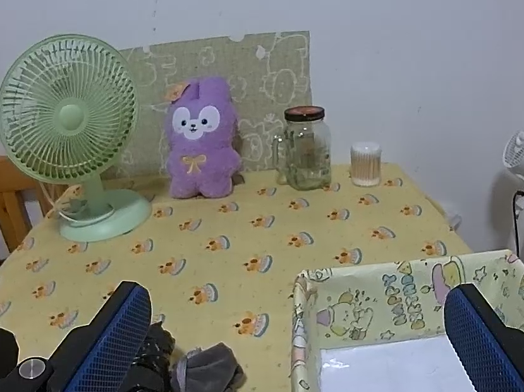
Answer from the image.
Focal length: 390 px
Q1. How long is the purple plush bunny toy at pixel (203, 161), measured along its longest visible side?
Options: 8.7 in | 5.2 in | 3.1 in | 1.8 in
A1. 8.7 in

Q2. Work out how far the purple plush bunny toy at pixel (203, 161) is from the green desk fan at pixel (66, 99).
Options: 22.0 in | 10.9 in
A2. 10.9 in

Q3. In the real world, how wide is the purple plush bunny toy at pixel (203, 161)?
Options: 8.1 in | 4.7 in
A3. 4.7 in

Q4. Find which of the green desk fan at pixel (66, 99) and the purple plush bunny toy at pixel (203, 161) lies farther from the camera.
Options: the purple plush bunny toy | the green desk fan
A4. the purple plush bunny toy

